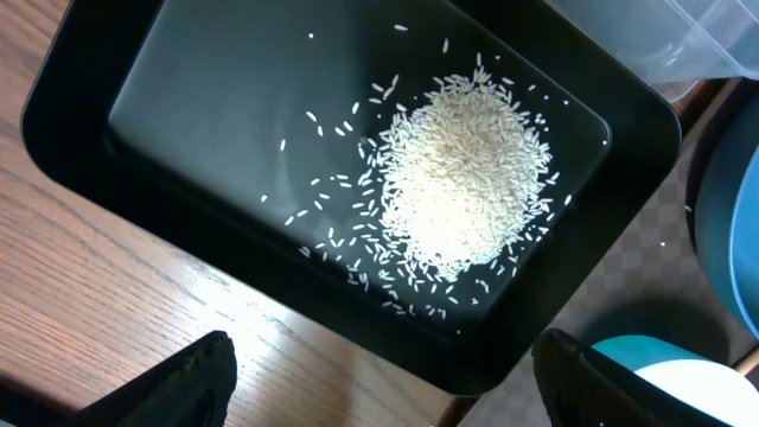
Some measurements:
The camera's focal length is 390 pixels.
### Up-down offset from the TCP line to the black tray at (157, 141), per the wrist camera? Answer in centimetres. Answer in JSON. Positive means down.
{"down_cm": -1.6}

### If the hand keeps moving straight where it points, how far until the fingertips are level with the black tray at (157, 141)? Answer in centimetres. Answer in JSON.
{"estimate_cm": 13.4}

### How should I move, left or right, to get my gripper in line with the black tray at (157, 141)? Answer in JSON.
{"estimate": "left"}

